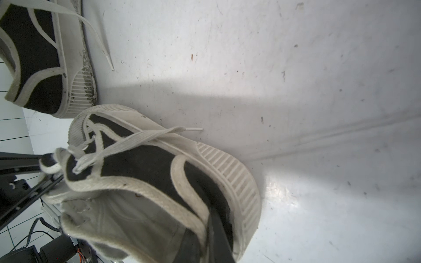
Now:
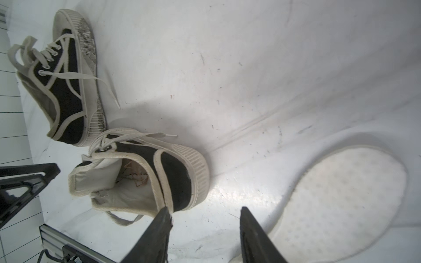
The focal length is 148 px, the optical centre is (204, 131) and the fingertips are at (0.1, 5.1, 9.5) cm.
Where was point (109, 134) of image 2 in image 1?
[95, 115]
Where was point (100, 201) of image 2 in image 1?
[77, 219]
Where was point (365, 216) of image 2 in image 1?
out of view
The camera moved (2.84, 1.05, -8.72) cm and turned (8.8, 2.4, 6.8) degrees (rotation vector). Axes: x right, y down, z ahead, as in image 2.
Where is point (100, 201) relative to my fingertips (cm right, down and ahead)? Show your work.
Same point in image 1: (77, 219)
Lens distortion: small
Corrected for the turn = (77, 219) rotated by (-8.8, -2.4, -6.8) degrees = (63, 276)
Parallax in y = 276 - 201 = 75 px
Pixels from centre = 276 - 131 = 145 px
Depth = (focal length * move down - pixels from centre * move ahead) / parallax = (148 * 1.05 - 145 * (-8.72)) / 75 = (155.4 - (-1264.4)) / 75 = 1419.8 / 75 = 18.9 cm
Right of the camera ≈ -13.3 cm
Down from the camera ≈ 8.4 cm
Offset = (right, down, depth) - fingertips = (-13.3, 8.4, 18.9) - (0.1, 5.1, 9.5) = (-13.4, 3.3, 9.4) cm
Between the fingers? no
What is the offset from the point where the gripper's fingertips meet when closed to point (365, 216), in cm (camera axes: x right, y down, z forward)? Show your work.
Same point in image 1: out of view, so can't triangulate
Depth ≈ 14.2 cm
Right of the camera ≈ 15.5 cm
Down from the camera ≈ 7.7 cm
Offset = (right, down, depth) - fingertips = (15.5, 7.7, 14.2) - (0.1, 5.1, 9.5) = (15.4, 2.6, 4.7) cm
Between the fingers? no
